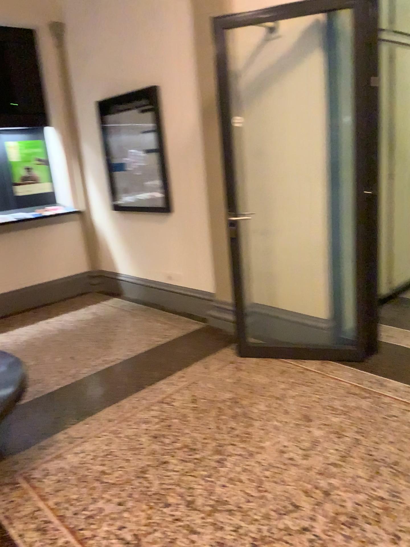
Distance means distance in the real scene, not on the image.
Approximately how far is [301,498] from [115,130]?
376 centimetres

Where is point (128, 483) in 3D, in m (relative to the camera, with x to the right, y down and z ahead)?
(-0.36, 1.01, 2.13)

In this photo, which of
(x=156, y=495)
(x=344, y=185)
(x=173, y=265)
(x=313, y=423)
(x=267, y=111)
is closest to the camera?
(x=156, y=495)

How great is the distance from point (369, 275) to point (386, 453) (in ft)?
4.14

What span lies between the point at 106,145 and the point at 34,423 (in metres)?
3.00

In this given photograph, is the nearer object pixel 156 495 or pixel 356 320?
pixel 156 495

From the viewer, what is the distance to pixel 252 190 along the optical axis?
11.5 feet

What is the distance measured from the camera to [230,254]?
10.3 ft

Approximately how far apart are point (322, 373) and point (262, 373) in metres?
0.39

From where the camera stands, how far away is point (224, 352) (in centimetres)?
344

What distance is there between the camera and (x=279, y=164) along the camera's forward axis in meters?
3.27

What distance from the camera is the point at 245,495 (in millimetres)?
1979

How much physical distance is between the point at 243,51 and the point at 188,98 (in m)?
0.67

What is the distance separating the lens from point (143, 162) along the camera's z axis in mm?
4336

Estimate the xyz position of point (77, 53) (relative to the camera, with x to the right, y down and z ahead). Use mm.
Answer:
(-1353, -2275, 4828)

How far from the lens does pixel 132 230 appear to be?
4781mm

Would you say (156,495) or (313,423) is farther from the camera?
(313,423)

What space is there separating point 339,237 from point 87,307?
2830mm

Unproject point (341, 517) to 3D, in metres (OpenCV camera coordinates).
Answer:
(0.55, 1.00, 1.82)

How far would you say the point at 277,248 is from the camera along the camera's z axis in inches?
137

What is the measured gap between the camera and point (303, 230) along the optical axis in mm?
3275

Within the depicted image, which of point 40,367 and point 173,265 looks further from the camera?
point 173,265

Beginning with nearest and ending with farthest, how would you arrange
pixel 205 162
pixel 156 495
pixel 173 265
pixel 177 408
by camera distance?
pixel 156 495 → pixel 177 408 → pixel 205 162 → pixel 173 265
